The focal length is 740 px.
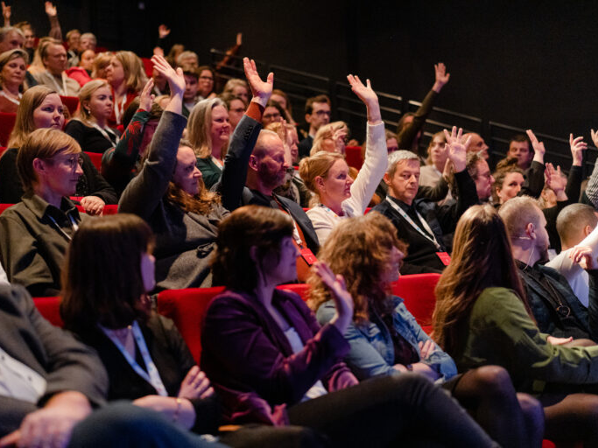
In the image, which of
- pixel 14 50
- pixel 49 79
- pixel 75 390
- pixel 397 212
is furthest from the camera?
pixel 49 79

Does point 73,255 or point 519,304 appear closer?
point 73,255

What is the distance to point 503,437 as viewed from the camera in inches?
76.2

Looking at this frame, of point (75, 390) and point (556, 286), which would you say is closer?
point (75, 390)

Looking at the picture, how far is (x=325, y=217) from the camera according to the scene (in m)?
3.20

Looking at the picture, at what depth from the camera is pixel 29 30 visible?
6.99m

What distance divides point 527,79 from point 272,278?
218 inches

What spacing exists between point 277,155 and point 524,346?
51.7 inches

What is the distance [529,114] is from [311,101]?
2184mm

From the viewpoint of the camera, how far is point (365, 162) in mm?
3396

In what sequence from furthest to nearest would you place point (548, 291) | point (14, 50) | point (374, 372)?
point (14, 50), point (548, 291), point (374, 372)

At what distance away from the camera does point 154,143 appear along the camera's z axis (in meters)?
2.33

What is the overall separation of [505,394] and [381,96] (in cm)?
630

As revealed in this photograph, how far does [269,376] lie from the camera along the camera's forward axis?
5.58 feet

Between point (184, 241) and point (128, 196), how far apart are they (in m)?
0.25

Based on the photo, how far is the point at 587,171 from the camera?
605cm

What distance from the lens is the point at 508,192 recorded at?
4268 millimetres

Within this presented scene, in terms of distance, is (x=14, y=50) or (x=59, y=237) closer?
(x=59, y=237)

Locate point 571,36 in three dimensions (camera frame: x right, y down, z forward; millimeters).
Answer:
(2393, -1650, 6504)

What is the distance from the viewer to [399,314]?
7.53 feet

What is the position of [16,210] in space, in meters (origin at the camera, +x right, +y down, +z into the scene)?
(-0.88, -0.04, 2.28)

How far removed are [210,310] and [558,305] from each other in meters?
1.41

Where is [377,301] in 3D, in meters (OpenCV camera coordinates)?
(0.23, 0.23, 2.16)
